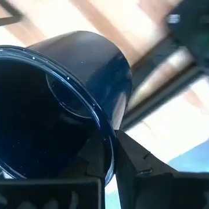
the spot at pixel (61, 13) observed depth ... 24.2 centimetres
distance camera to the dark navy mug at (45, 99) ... 17.2 centimetres
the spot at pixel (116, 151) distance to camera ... 9.1 centimetres
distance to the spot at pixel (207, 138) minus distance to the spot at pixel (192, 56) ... 9.2 centimetres
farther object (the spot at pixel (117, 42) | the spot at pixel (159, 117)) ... the spot at pixel (159, 117)
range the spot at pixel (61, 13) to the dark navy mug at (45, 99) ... 13.4 centimetres
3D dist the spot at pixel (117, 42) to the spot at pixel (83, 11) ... 6.0 centimetres
